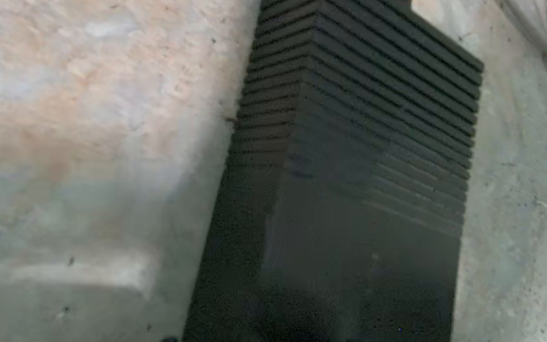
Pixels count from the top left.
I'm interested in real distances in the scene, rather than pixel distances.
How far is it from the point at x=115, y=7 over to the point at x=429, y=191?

around 3.5 in

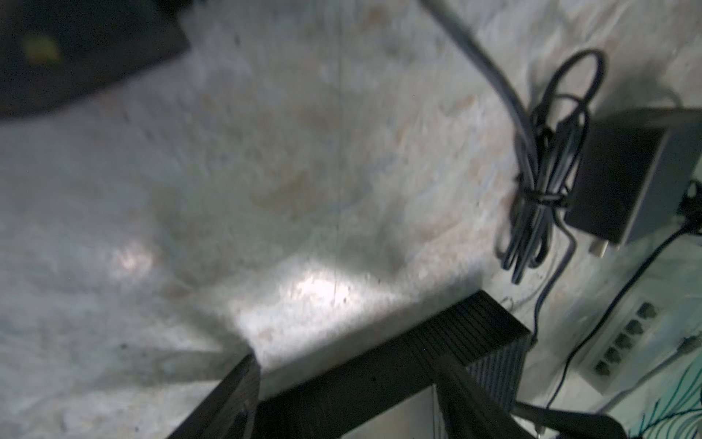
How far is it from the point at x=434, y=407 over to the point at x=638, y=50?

around 6.4 in

